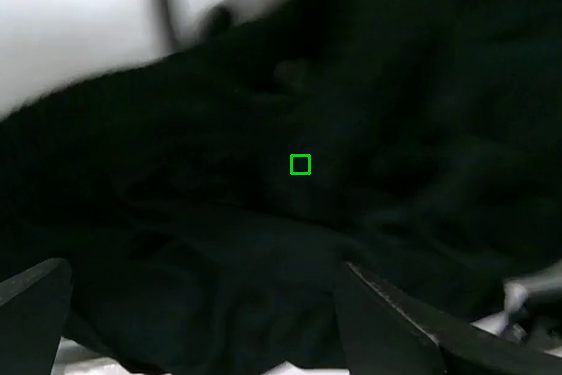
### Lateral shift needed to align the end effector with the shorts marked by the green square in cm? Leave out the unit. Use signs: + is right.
4.5

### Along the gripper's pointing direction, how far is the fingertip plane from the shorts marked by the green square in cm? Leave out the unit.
8.6

